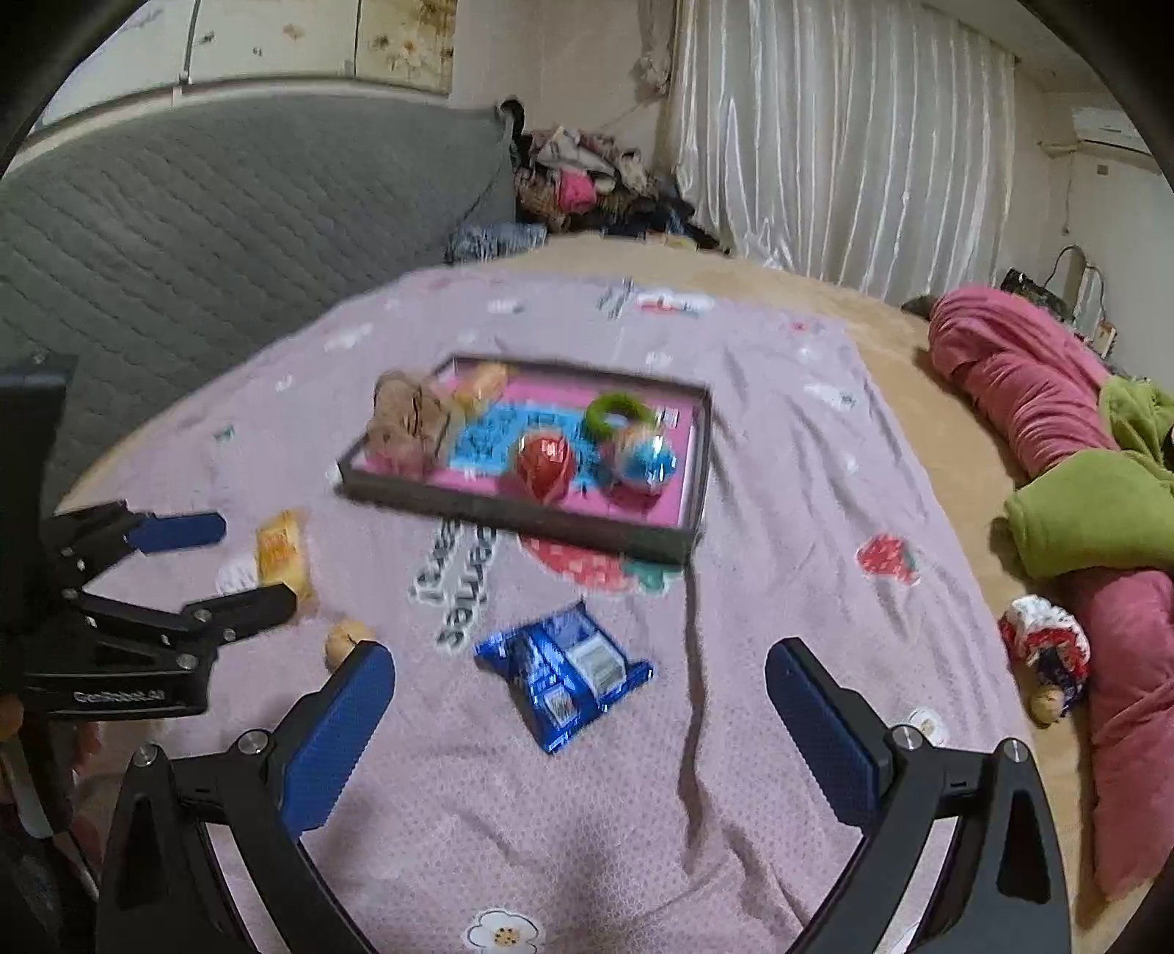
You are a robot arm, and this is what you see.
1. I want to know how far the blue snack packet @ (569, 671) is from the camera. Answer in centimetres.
Close to 21.6 cm.
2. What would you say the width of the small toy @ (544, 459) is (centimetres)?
Close to 4.4 cm.
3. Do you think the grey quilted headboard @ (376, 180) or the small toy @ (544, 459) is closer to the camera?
The closer one is the small toy.
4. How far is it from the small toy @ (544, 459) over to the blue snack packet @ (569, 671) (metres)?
roughly 0.166 m
